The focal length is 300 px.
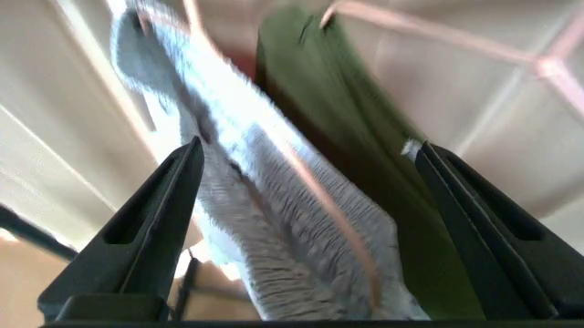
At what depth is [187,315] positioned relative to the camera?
922mm
